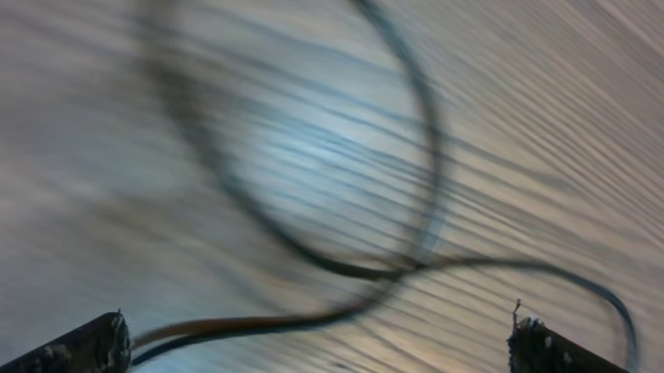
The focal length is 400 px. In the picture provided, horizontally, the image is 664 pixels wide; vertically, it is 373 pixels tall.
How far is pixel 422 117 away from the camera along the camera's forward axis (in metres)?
0.203

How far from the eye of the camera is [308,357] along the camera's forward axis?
19.7 centimetres

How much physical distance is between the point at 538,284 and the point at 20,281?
0.262m

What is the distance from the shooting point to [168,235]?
6.94 inches

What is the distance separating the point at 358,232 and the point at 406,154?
4.7 cm

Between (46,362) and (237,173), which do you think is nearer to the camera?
(46,362)

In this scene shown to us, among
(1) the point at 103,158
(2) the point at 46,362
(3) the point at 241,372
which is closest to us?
(2) the point at 46,362

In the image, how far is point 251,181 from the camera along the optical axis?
18.4 cm

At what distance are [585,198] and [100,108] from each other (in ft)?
0.853

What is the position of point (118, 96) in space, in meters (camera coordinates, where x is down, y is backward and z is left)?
(-0.038, -0.167, 0.091)

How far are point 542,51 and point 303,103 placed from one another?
13.7 cm

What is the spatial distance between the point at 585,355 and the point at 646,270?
0.235m

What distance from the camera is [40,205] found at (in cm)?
16.2

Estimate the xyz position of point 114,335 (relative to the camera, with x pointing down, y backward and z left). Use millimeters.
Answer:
(34, -87, 49)

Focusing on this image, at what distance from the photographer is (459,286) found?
21.6 cm

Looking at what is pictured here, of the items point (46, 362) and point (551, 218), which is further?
point (551, 218)

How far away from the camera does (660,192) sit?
0.249 meters

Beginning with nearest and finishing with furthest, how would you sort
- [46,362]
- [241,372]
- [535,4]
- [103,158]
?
[46,362]
[103,158]
[241,372]
[535,4]

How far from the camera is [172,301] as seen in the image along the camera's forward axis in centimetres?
17.9

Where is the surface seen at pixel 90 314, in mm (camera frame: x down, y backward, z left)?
(57, -170, 107)

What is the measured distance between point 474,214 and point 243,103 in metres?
0.134

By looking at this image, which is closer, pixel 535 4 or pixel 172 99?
pixel 172 99

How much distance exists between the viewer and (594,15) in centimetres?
22.5
